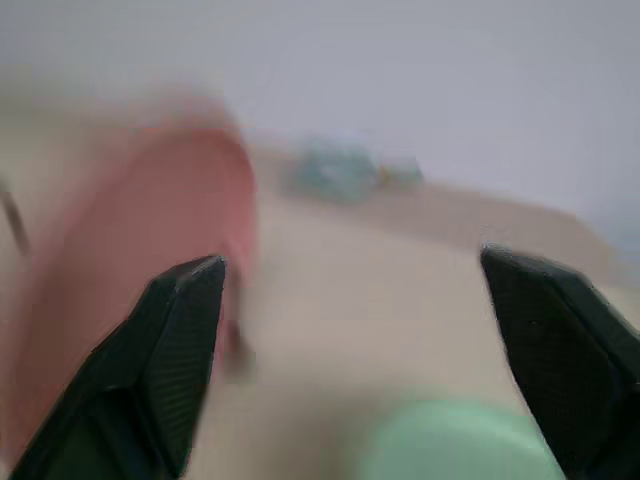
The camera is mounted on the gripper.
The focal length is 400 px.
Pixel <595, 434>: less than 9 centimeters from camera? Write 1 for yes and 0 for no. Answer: 1
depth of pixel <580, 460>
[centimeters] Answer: About 6.5 centimeters from the camera.
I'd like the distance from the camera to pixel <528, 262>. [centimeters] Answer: Around 8.5 centimeters.
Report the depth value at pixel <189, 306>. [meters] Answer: About 0.076 meters from the camera.
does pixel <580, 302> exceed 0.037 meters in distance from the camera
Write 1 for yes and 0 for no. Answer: 1
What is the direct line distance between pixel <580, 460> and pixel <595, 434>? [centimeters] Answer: Straight line: 0.7 centimeters.
